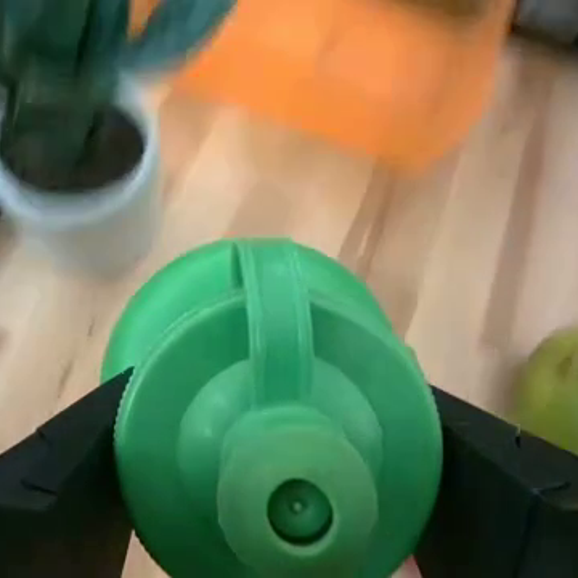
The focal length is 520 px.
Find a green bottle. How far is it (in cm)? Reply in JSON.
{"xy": [278, 424], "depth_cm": 6.6}
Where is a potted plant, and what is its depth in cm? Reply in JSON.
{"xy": [60, 56], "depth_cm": 19.0}
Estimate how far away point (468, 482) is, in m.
0.070
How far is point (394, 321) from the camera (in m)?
0.333
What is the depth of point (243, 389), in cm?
7.3
